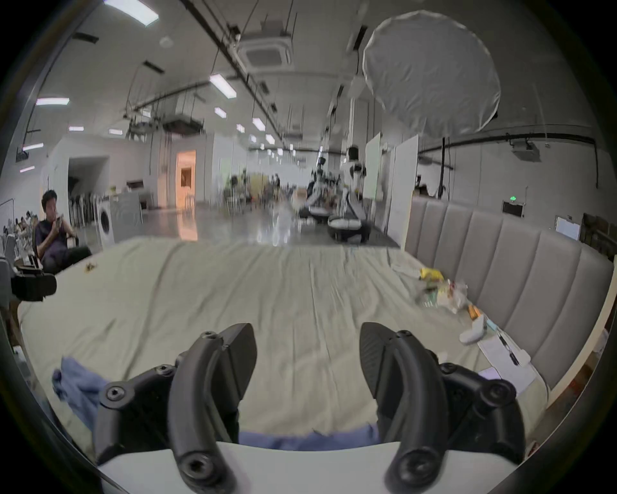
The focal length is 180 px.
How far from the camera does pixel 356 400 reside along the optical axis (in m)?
0.243

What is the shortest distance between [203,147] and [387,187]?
6733 mm

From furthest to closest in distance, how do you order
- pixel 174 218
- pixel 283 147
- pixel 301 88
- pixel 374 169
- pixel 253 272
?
pixel 283 147 > pixel 301 88 > pixel 174 218 > pixel 374 169 > pixel 253 272

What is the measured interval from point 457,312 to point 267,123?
8.343 metres

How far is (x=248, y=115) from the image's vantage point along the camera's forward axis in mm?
5868

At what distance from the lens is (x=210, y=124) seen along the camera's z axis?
5.599 metres

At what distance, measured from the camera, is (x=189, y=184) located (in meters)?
5.937

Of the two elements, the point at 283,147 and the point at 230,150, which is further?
the point at 283,147

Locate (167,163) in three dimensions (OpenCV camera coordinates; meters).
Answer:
(-5.838, -3.440, 5.526)

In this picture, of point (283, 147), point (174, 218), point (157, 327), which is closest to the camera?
point (157, 327)

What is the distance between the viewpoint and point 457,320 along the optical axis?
42.2cm

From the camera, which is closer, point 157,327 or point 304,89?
point 157,327

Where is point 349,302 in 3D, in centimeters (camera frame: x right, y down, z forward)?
(12.7, 17.3, 54.3)

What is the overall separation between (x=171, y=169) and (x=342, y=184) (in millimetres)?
7134

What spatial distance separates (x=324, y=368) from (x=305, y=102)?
816.9cm

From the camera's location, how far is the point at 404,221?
2.622 metres

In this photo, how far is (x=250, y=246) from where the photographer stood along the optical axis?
0.972 metres

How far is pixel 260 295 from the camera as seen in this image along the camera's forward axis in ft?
1.801

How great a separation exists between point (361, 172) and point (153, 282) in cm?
282.3

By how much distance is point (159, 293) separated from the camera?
45.9 cm

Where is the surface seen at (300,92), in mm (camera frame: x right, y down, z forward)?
(-318, -5850, 5298)

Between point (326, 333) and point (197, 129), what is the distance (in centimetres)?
818.5

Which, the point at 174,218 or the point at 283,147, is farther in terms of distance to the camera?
the point at 283,147
